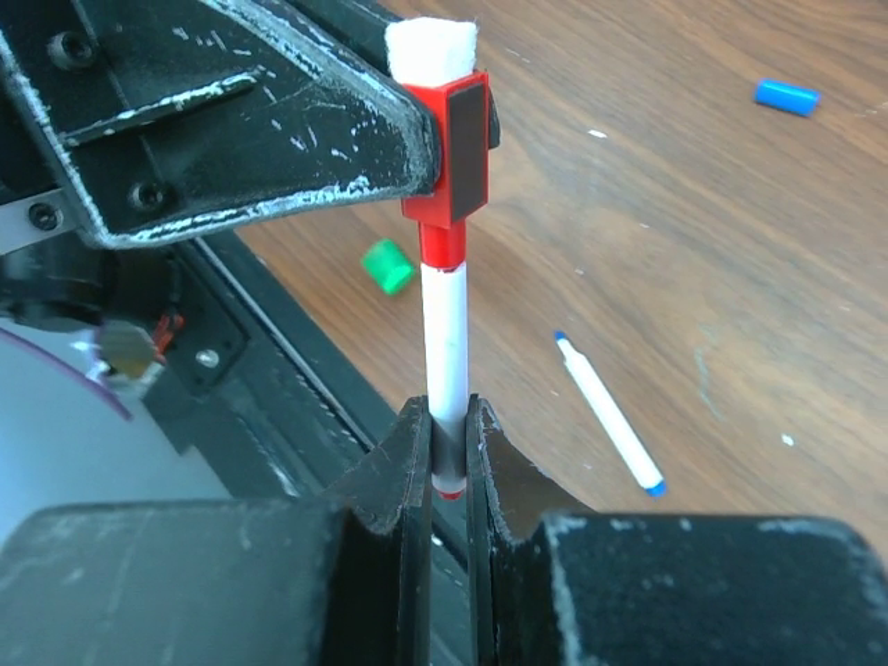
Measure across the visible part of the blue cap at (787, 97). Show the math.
Physical span ~ 3.3 cm
Edges: (755, 89), (816, 105)
Span in pixels = sqrt((816 - 755)**2 + (105 - 89)**2) = 63 px
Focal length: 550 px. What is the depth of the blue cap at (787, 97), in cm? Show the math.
Distance = focal length * physical span / span in pixels = 550 * 3.3 / 63 = 28.8 cm
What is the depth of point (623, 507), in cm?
32.8
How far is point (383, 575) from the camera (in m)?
0.046
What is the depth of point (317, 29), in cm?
8.5
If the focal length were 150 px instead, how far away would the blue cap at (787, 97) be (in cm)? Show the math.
Distance = focal length * physical span / span in pixels = 150 * 3.3 / 63 = 7.9 cm
